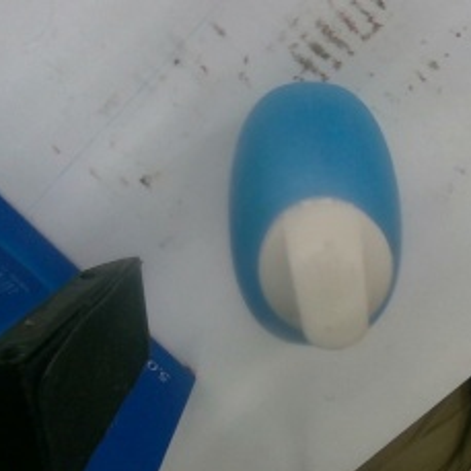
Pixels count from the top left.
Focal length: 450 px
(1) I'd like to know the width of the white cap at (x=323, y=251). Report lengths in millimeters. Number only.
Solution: 32
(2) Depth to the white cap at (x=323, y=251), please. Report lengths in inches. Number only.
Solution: 4.0
